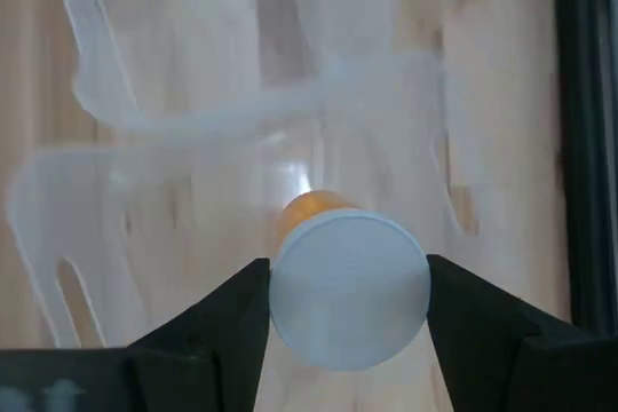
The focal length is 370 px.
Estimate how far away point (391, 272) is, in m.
0.099
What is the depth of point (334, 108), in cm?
24.5
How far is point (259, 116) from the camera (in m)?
0.235
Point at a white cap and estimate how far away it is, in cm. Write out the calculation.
Location: (349, 286)
Edges: (349, 210), (349, 370)
Span in pixels = 370 - 210 = 160 px
Actual span ≈ 4.4 cm
Depth = focal length × actual span / span in pixels = 370 × 4.4 / 160 = 10.2 cm
